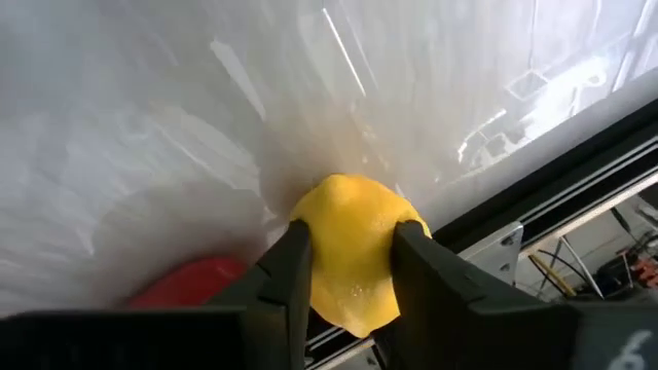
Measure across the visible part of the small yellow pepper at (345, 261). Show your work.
Actual span ≈ 4.9 cm
Endpoints: (323, 318), (377, 181)
Span in the image = √((377 − 323)² + (318 − 181)²) = 147 px
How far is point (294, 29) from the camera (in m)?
0.085
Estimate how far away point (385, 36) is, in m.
0.095
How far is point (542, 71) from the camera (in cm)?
12.8
